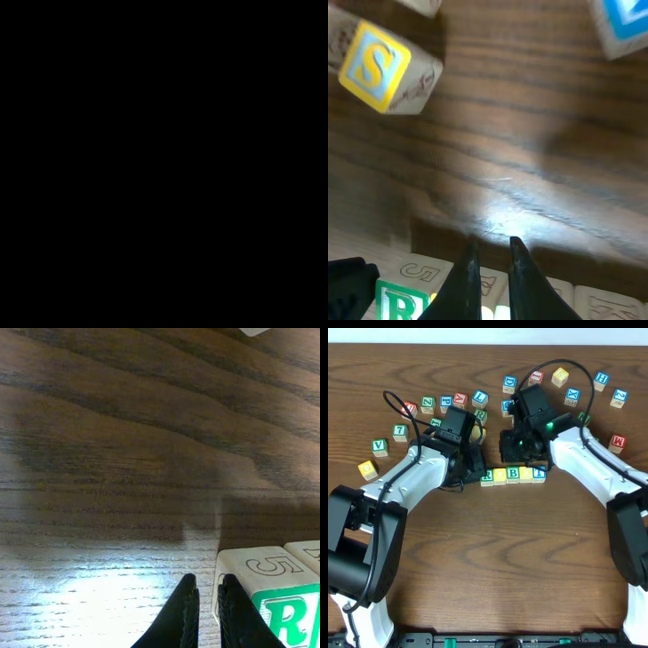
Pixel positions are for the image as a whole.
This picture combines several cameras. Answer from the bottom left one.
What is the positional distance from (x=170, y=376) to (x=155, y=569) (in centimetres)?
7.0

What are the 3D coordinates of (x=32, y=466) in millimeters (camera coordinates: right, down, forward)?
(-38, -6, 96)

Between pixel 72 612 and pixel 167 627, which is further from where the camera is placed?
pixel 72 612

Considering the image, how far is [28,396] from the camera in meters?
0.091

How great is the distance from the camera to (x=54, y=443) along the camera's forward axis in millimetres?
95

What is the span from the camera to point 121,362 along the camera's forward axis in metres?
0.092

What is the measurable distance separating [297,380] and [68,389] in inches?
3.17

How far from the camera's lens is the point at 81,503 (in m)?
0.101

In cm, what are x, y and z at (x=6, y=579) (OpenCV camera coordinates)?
(-4.9, 3.0, 10.3)

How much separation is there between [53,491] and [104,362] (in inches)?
1.71

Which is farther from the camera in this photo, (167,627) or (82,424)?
(82,424)

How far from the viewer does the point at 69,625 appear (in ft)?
0.363

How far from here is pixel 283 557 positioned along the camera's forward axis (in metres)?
0.108

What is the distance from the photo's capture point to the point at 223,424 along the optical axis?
102 mm

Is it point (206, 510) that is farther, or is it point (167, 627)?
point (206, 510)

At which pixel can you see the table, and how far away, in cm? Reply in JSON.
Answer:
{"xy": [98, 434], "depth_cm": 9.6}

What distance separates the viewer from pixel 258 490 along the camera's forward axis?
0.364ft

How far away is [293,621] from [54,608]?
0.083m
